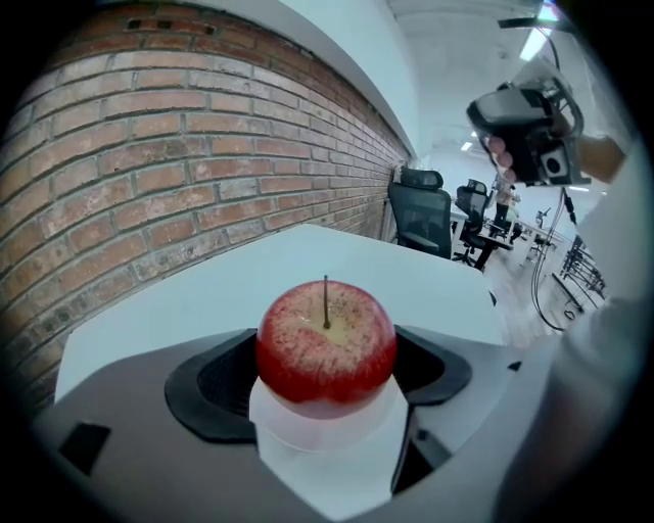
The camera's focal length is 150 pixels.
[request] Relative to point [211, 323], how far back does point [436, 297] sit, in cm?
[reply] 4.3 cm
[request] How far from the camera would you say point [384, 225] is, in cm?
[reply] 159.0 cm
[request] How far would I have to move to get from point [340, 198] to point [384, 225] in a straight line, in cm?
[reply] 100.2 cm
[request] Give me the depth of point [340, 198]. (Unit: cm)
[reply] 76.4 cm
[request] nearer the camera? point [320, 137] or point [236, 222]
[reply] point [236, 222]
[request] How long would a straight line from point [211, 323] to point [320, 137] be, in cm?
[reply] 68.3 cm
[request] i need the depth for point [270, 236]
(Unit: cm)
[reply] 47.5 cm
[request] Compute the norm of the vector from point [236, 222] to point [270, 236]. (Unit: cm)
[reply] 12.1 cm
